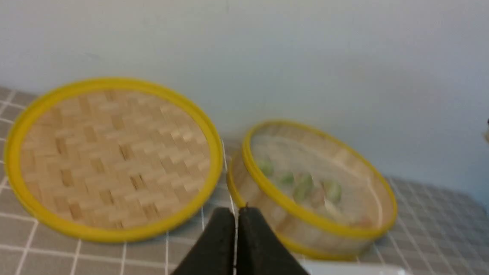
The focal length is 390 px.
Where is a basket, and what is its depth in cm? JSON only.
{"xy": [113, 152], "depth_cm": 50.8}
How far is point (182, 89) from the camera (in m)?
0.62
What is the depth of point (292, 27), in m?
0.58
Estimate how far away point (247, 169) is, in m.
0.54
